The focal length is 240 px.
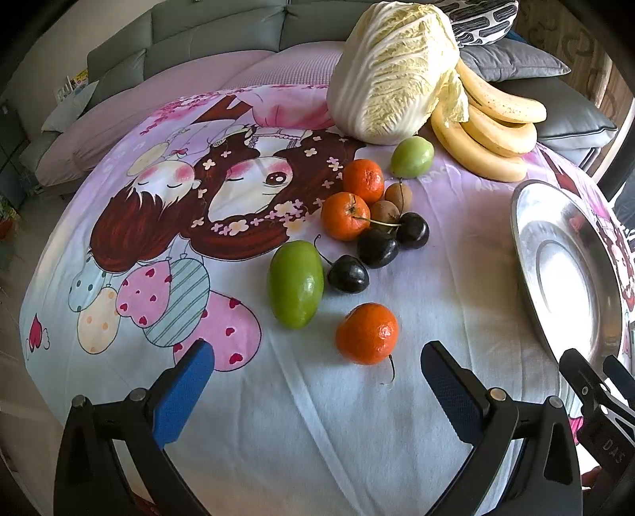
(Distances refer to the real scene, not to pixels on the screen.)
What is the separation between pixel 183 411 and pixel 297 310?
0.09 m

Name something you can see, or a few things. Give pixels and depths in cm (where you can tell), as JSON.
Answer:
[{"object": "dark cherry", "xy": [348, 274], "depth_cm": 15.4}, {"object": "cartoon-print cloth", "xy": [278, 417], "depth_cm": 12.8}, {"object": "oval green fruit", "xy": [296, 284], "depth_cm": 14.0}, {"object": "tangerine", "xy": [367, 334], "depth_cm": 12.6}, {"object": "napa cabbage", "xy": [393, 68]}]

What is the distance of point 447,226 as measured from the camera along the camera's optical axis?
0.19m

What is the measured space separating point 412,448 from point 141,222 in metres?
0.30

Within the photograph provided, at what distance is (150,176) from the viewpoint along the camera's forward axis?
0.711ft

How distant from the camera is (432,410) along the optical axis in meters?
0.12

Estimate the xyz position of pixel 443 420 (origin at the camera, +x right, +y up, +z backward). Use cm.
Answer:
(8.2, -9.5, -12.0)

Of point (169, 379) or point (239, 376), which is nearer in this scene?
point (169, 379)

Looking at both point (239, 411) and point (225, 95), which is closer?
point (239, 411)

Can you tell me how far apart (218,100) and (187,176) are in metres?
0.22

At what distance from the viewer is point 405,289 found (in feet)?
0.54

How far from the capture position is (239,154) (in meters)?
0.23

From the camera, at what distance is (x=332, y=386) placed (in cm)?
13.6

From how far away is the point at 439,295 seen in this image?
0.16m

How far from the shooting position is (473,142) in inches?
7.90

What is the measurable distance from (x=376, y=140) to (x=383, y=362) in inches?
8.54

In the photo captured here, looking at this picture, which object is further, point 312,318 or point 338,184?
point 338,184

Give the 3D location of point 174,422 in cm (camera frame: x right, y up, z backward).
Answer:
(-5.0, -5.3, -6.3)
